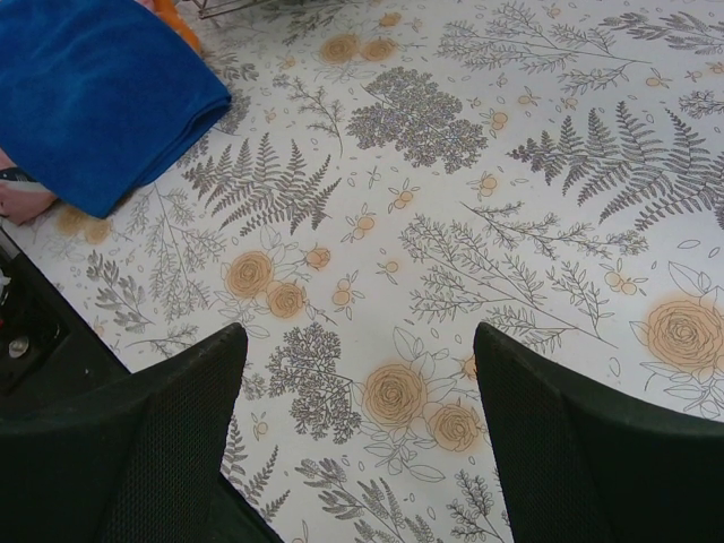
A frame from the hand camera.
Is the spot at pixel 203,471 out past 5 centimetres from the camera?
yes
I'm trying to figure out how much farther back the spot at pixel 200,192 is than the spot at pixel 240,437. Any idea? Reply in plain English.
Seen from the camera, the spot at pixel 200,192 lies further off than the spot at pixel 240,437 by about 9.9 centimetres.
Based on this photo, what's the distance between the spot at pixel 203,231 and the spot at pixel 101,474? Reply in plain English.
From the spot at pixel 203,231 to the spot at pixel 101,474 it is 32.8 centimetres.
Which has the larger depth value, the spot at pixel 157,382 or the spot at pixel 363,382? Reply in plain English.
Of the spot at pixel 157,382 and the spot at pixel 363,382, the one farther from the camera is the spot at pixel 363,382.
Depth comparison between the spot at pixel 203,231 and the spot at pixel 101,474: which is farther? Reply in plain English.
Of the spot at pixel 203,231 and the spot at pixel 101,474, the more remote from the camera is the spot at pixel 203,231.
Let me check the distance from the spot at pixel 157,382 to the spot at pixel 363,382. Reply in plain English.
Taking depth into account, the spot at pixel 157,382 and the spot at pixel 363,382 are 20.4 centimetres apart.
